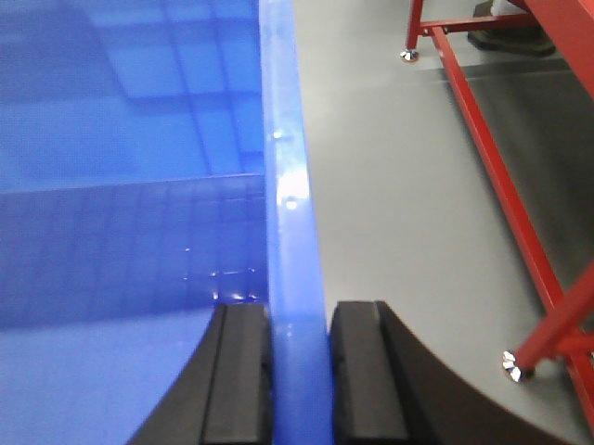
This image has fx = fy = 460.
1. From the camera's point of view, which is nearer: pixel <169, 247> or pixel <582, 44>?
pixel <169, 247>
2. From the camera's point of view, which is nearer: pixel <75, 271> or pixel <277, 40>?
pixel <277, 40>
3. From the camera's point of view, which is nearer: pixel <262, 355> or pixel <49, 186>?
pixel <262, 355>
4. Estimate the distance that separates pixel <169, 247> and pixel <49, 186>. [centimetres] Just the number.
9.8
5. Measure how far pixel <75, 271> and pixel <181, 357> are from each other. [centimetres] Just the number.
9.4
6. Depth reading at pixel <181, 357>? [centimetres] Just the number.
28.2
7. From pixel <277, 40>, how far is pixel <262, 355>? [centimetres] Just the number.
10.5
